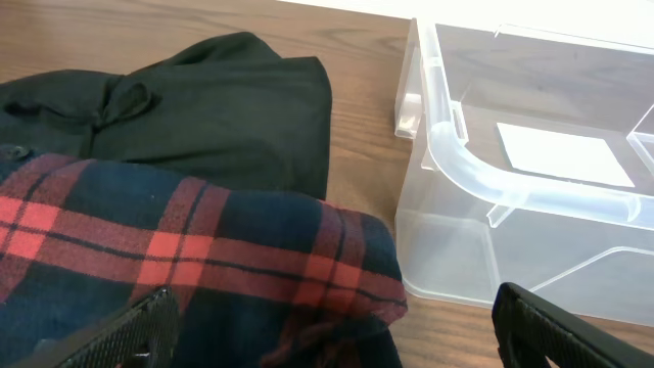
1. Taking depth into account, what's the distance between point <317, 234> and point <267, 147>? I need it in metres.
0.084 metres.
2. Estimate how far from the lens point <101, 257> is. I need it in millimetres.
165 millimetres.
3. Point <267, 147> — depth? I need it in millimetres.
235 millimetres.
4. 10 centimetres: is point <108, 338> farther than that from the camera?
Nope.
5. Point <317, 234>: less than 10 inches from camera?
Yep.
